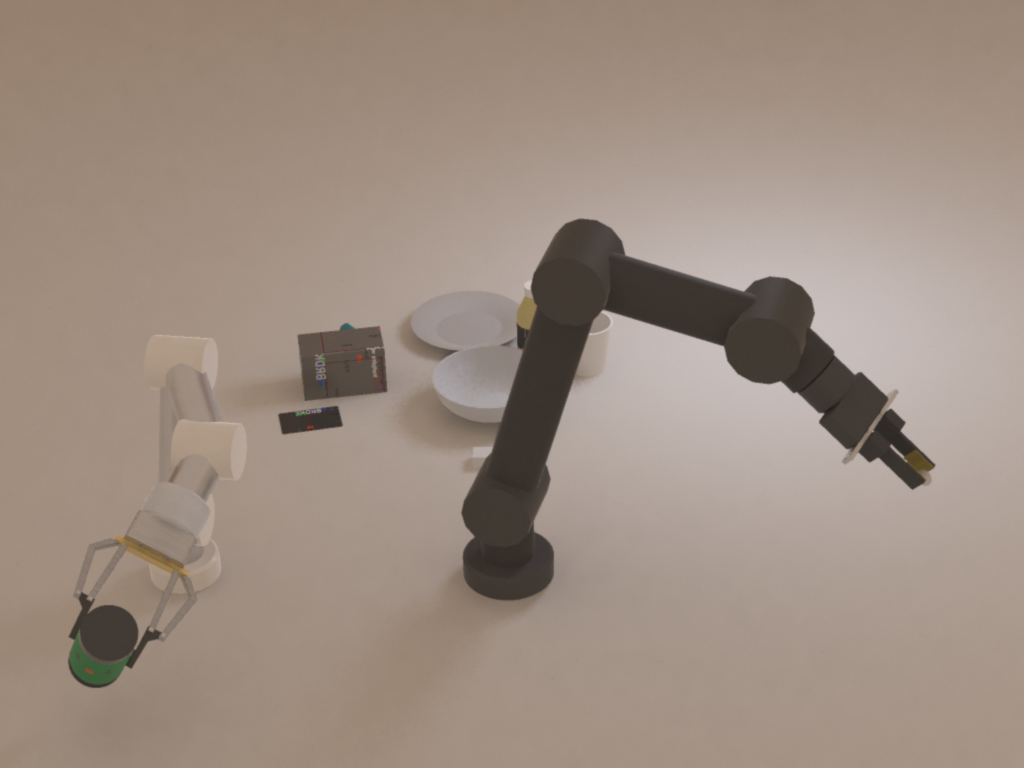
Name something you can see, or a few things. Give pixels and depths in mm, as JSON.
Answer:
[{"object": "plate", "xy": [466, 320], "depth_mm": 3196}, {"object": "bottle", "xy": [103, 646], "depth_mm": 2305}]

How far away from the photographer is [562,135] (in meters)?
3.730

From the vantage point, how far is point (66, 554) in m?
2.734

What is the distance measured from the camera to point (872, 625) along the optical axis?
2.574 meters

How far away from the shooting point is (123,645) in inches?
91.00

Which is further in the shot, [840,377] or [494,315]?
[494,315]

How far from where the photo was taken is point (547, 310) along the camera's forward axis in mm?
2391

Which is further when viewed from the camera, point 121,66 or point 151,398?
point 121,66

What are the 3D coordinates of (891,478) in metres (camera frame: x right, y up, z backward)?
(0.509, -0.127, -2.831)

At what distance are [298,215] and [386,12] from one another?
85.6cm

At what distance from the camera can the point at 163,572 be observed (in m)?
2.644

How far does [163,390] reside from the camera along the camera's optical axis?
2.600 meters

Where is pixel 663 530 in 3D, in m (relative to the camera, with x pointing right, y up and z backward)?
(0.197, -0.190, -2.746)

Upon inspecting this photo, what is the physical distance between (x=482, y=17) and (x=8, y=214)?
3.645 ft

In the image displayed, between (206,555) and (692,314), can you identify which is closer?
(692,314)

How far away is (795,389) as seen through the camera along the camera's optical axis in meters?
2.401

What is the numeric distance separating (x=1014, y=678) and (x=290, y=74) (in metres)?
2.025

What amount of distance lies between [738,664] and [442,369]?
710 mm
